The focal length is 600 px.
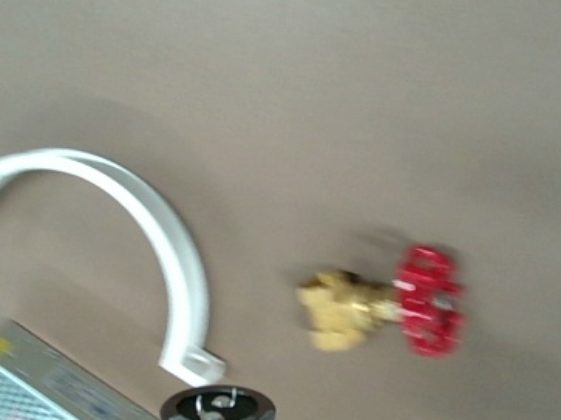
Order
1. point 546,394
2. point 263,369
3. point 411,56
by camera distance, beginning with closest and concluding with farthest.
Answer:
point 411,56 < point 546,394 < point 263,369

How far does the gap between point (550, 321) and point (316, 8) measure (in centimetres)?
18.5

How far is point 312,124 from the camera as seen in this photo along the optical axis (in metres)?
0.296

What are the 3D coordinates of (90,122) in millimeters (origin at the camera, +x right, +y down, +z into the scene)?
(-103, -47, 324)

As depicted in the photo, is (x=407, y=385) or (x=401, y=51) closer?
(x=401, y=51)

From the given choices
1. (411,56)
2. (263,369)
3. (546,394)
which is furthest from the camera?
(263,369)

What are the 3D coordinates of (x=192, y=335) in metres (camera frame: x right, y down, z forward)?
(-0.048, 0.069, 0.322)

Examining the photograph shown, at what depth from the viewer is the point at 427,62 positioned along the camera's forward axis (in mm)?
278

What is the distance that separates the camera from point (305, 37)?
11.32 inches

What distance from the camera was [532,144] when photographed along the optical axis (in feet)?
0.901

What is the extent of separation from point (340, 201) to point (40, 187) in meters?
0.173

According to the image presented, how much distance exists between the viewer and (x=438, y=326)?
26.2 centimetres

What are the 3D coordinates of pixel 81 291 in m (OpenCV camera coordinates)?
(-0.120, 0.049, 0.353)

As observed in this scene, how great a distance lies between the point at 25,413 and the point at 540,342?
288 millimetres

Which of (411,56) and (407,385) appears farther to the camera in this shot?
(407,385)

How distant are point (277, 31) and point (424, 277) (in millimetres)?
133

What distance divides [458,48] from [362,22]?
0.044 m

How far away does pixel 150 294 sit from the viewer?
0.341 meters

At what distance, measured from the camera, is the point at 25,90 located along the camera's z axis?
32.9 centimetres

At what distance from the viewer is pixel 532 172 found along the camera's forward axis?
277 millimetres

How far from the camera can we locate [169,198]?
1.062 ft

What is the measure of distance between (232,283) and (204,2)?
143 mm

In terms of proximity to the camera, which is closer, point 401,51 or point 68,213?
point 401,51
